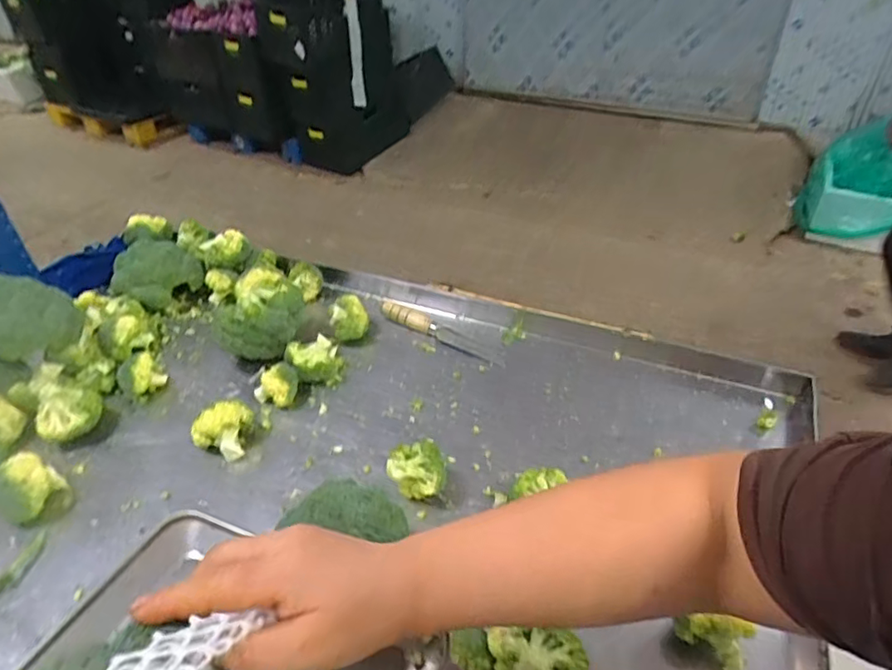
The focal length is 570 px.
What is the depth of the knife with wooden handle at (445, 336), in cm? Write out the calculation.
Opposite edges: (380, 306), (495, 359)
Actual size: about 18.1 cm
Apparent size = sqrt((495 - 380)^2 + (359 - 306)^2) = 127 px
Distance = focal length * actual size / apparent size = 570 * 18.1 / 127 = 81.2 cm
